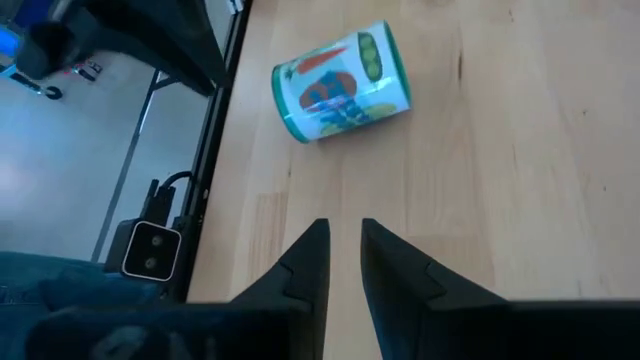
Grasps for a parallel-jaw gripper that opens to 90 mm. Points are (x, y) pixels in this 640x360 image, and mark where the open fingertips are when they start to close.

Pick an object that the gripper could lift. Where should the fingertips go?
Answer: [[387, 130], [398, 31]]

